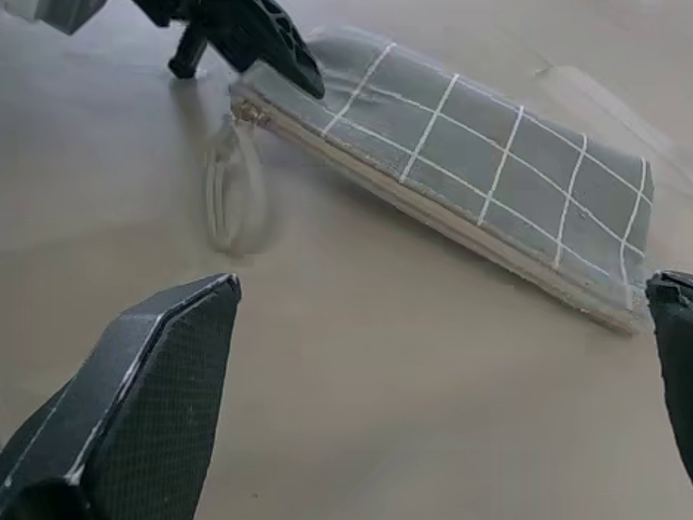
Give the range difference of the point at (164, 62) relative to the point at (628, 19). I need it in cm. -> -24.4 cm.
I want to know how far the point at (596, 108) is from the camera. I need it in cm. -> 42.9 cm.
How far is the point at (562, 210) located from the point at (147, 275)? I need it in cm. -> 20.1 cm.
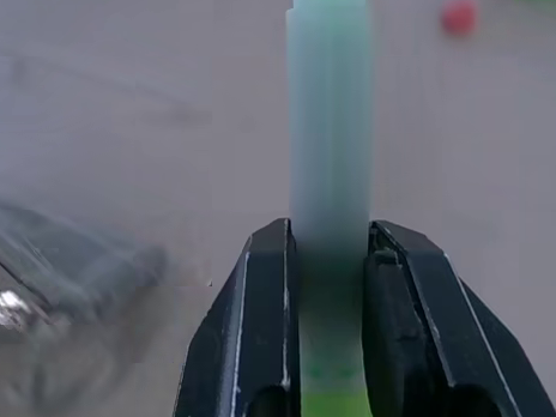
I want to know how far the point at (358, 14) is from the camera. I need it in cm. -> 7.8 cm.
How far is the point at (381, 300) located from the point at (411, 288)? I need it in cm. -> 0.5 cm.
